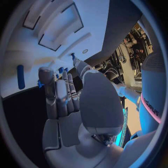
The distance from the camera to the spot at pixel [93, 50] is 20 cm.
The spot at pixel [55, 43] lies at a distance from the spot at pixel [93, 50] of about 18 cm.
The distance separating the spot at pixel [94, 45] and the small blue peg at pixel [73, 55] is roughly 9 cm.
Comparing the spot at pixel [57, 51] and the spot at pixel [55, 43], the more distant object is the spot at pixel [57, 51].
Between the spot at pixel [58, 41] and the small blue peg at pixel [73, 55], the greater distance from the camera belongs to the small blue peg at pixel [73, 55].
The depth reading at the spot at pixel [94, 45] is 16 cm.
